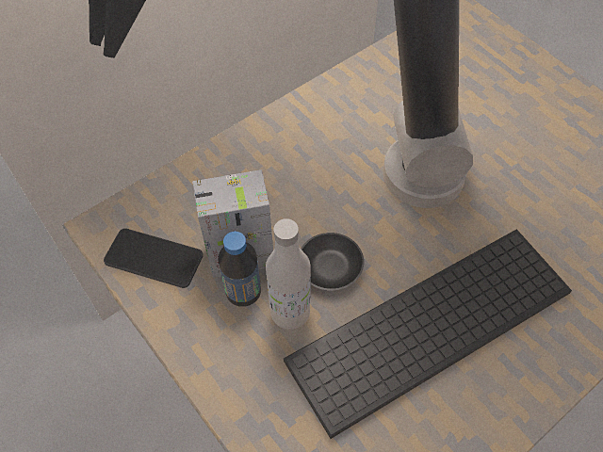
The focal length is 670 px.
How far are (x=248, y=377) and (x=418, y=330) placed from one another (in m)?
0.257

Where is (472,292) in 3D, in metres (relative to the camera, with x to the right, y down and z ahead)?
(0.260, 0.101, 1.006)

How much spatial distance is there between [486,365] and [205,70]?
2.870 feet

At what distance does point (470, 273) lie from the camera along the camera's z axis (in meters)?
1.024

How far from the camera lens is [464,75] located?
4.191 feet

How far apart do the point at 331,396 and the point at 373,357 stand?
8.5 centimetres

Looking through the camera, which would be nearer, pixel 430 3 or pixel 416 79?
pixel 430 3

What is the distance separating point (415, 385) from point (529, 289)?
239mm

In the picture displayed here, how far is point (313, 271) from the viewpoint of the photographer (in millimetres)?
1043

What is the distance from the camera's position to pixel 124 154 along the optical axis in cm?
147.2

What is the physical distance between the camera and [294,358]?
3.124 feet

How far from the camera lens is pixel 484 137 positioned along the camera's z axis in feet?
3.914

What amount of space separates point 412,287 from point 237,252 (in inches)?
11.17

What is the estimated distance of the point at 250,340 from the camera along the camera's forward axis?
986 mm

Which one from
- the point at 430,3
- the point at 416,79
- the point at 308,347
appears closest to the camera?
the point at 430,3

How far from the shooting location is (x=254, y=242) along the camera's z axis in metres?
0.982

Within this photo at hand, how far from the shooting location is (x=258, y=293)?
1.013 m

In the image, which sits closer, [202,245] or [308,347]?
[308,347]

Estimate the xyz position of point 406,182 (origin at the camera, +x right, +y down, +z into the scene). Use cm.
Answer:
(17.3, -7.2, 109.7)

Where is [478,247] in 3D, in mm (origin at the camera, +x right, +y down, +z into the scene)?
(285, 34, 1069)

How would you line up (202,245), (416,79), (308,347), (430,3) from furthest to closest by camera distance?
(202,245)
(308,347)
(416,79)
(430,3)

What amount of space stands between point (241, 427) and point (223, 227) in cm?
27.7
